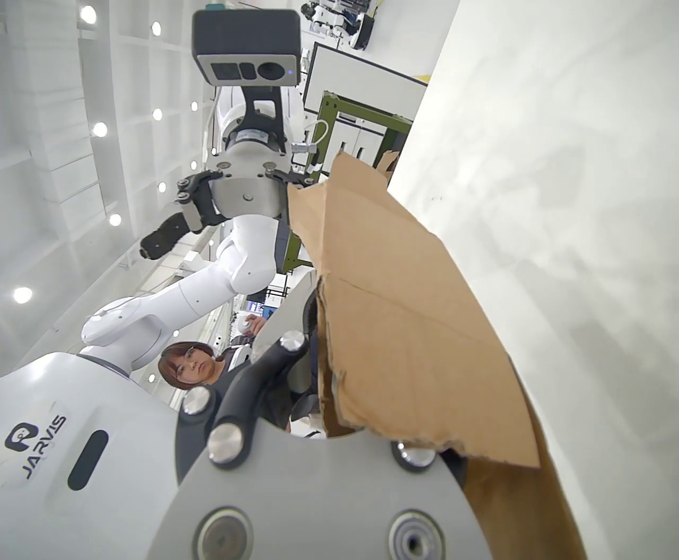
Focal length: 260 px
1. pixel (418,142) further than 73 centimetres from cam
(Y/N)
N
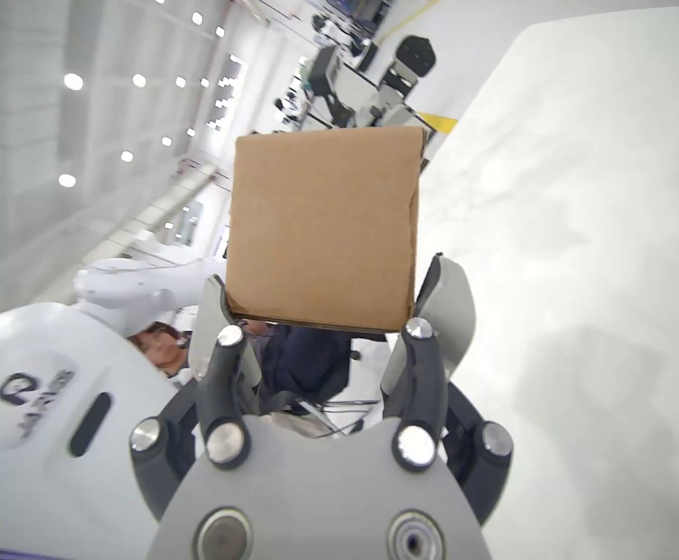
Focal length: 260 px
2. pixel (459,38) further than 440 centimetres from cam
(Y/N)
N
